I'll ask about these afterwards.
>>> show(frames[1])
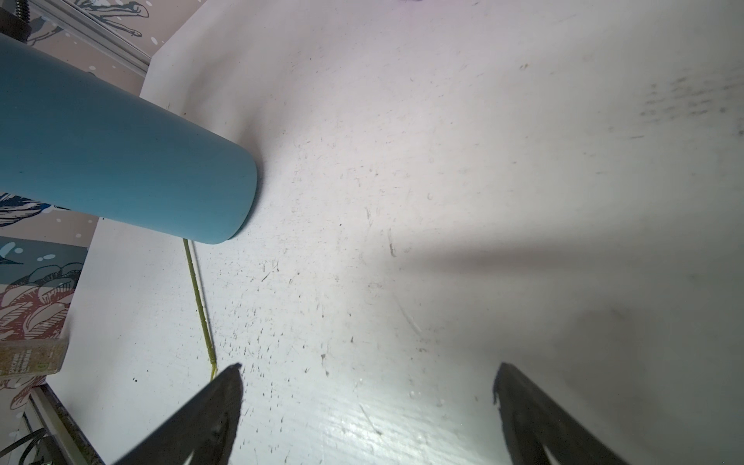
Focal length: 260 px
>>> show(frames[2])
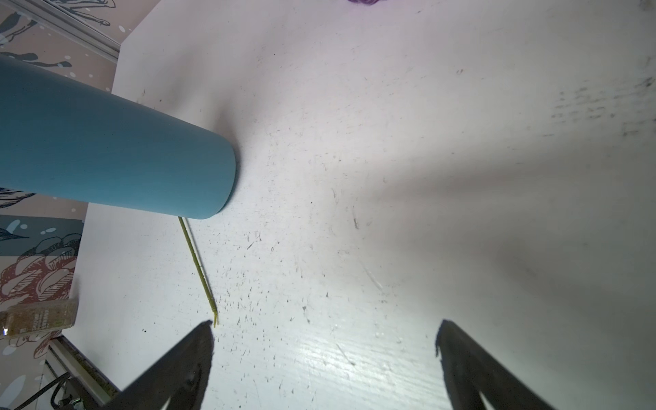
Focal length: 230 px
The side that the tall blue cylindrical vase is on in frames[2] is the left.
